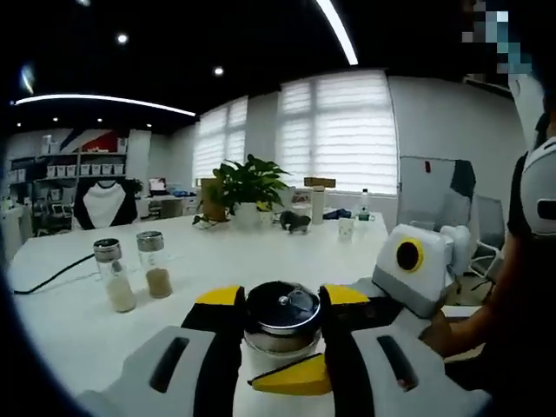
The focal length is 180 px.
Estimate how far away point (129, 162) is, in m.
3.315
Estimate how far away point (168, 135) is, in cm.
435.1
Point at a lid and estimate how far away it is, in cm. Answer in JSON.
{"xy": [281, 306], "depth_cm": 9.0}
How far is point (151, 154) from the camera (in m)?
3.942
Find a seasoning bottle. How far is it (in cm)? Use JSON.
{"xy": [149, 241], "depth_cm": 25.0}
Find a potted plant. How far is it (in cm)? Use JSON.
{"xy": [254, 182], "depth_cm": 82.2}
